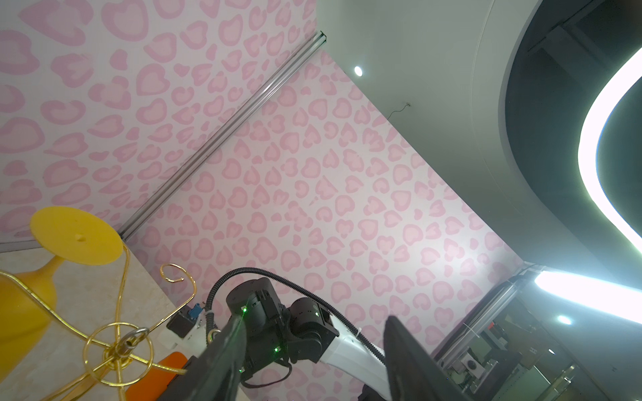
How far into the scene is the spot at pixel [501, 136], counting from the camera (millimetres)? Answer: 1868 mm.
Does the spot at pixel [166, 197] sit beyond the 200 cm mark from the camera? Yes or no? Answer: No.
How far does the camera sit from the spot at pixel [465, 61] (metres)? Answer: 1.626 m.
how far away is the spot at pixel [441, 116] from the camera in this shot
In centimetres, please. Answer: 216.4 cm.
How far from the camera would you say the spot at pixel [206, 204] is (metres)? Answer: 0.803 m.
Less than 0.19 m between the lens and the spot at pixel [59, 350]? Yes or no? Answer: No.
